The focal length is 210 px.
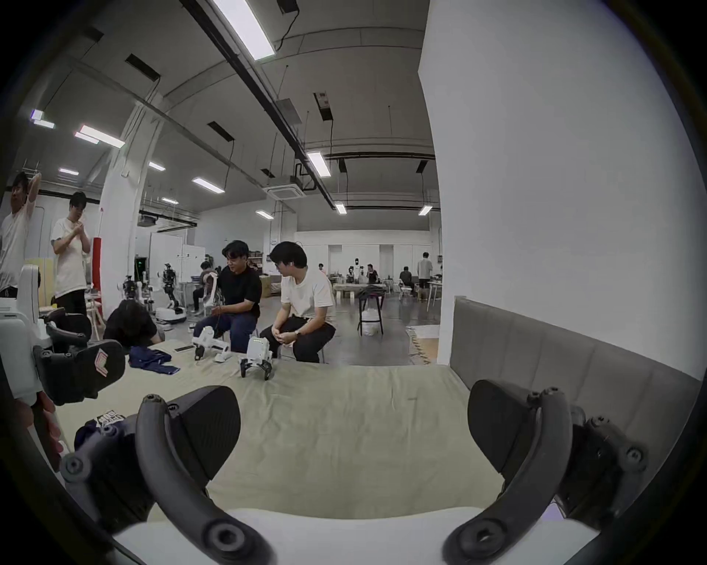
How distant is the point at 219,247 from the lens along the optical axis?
8633 millimetres

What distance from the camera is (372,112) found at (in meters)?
4.406

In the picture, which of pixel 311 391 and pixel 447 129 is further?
pixel 447 129

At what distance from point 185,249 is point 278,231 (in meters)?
4.738

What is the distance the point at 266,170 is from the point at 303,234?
3.215 m

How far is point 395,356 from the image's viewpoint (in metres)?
2.384

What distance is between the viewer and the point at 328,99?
3922 millimetres

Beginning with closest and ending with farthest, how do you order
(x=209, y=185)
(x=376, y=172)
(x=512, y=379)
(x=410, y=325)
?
(x=512, y=379)
(x=410, y=325)
(x=209, y=185)
(x=376, y=172)

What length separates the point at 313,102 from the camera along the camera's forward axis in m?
3.968

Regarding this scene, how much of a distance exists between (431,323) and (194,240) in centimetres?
1109.2

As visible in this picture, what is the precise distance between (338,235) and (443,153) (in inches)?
300.96

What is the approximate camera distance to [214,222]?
8.596 metres

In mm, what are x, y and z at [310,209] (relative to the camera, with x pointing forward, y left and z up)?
(8732, 1909, 3227)

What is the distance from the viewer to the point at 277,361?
42.70 inches

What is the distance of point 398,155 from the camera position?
4.292m

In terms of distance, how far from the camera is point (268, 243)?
880.4 centimetres

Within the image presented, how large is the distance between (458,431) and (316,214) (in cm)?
914.9

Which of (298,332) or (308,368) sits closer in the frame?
(308,368)

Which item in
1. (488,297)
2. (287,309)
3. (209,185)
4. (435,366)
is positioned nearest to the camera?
(488,297)

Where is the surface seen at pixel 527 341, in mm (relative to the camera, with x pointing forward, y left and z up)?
(436, -482, -162)

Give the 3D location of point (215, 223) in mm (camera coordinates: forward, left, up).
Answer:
(8598, 6813, 2941)

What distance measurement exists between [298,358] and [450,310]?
1.060 meters
